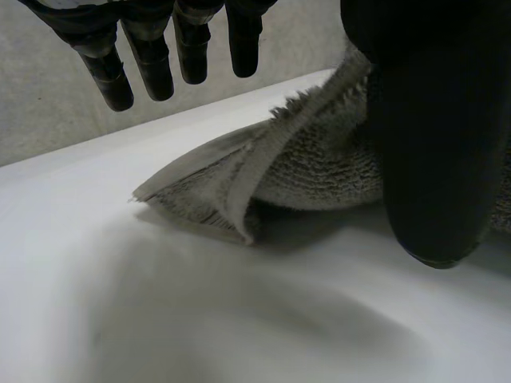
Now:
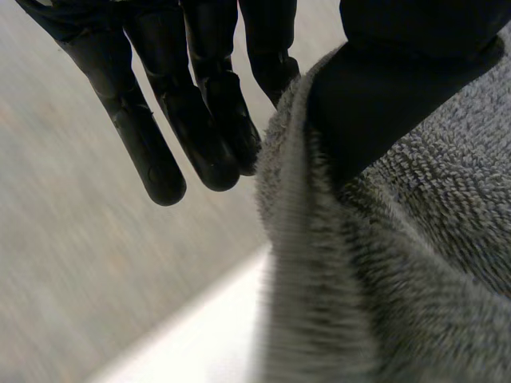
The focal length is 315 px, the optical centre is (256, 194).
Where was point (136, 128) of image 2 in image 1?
moved
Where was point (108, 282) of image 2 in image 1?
out of view
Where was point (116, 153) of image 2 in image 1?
out of view
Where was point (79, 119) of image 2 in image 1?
out of view
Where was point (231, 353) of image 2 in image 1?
out of view
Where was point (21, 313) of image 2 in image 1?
out of view
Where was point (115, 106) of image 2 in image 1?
moved
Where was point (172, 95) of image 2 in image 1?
moved
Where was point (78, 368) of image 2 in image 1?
out of view
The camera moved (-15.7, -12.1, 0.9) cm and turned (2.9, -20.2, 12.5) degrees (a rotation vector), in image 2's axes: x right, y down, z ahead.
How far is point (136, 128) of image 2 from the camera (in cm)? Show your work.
Match in image 1: it moved, so can't triangulate
Depth ≈ 12.1 cm
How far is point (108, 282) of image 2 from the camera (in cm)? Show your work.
Match in image 1: out of view, so can't triangulate
Depth ≈ 52.8 cm
